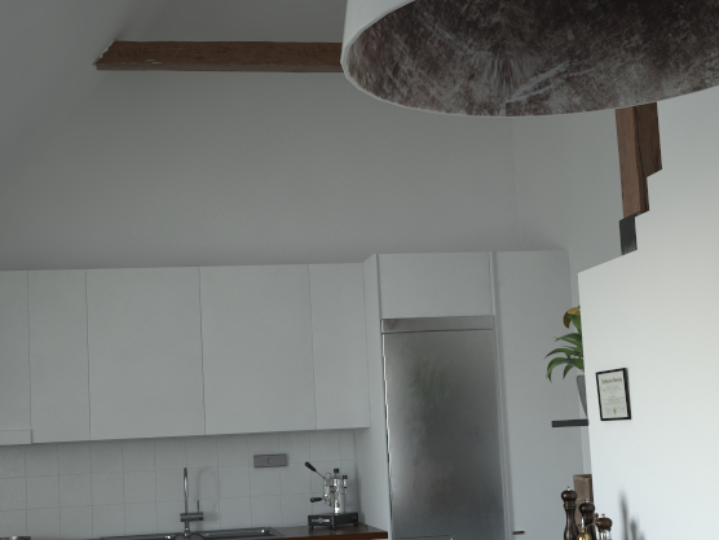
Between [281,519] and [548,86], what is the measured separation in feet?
16.0

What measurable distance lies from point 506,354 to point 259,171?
6.03 ft

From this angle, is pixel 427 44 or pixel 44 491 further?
pixel 44 491

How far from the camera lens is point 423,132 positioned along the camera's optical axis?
7023mm

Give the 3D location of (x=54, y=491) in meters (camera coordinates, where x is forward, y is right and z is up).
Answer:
(6.28, -1.69, -1.23)

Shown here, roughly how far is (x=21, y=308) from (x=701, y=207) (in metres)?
3.73

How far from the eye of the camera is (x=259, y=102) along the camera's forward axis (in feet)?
22.5

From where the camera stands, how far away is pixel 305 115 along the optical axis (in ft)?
22.6

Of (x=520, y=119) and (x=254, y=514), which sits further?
(x=520, y=119)

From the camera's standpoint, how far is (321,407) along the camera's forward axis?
243 inches

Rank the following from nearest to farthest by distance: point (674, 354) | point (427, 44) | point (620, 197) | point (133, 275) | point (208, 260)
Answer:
point (427, 44)
point (674, 354)
point (620, 197)
point (133, 275)
point (208, 260)

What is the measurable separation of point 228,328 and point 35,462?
1.34 metres

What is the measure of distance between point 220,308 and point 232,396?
1.57ft

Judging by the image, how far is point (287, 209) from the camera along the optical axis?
22.3 ft

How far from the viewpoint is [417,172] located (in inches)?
275

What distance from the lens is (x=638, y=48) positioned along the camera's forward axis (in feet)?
6.52

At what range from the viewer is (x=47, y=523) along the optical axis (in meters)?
6.25

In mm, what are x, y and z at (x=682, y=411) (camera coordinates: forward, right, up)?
(3667, 1026, -450)

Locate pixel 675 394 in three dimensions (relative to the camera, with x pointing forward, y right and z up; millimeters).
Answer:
(3707, 1016, -401)

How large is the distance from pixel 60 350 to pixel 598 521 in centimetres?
316

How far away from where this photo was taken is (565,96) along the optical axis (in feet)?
6.64

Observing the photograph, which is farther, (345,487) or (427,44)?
(345,487)

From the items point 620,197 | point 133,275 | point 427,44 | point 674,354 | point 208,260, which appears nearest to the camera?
point 427,44
